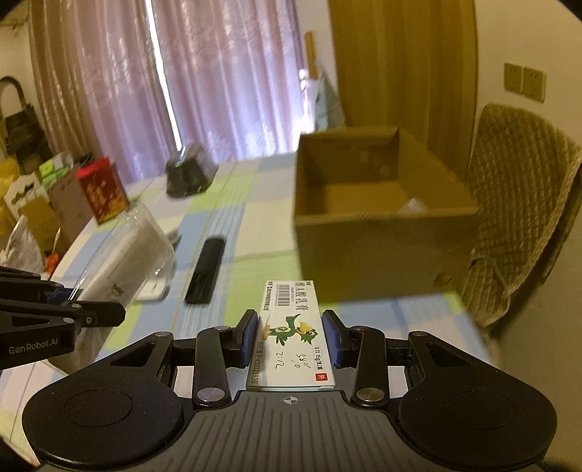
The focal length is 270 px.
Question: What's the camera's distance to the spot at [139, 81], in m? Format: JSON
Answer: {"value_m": 1.186}

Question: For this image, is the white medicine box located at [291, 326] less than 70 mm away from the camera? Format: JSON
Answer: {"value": false}

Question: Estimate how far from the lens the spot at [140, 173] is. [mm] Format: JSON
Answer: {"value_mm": 1555}

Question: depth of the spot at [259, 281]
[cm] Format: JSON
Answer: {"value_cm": 39.0}

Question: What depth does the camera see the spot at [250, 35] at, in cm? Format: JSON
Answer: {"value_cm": 112.0}

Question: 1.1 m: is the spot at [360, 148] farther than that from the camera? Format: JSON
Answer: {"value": false}

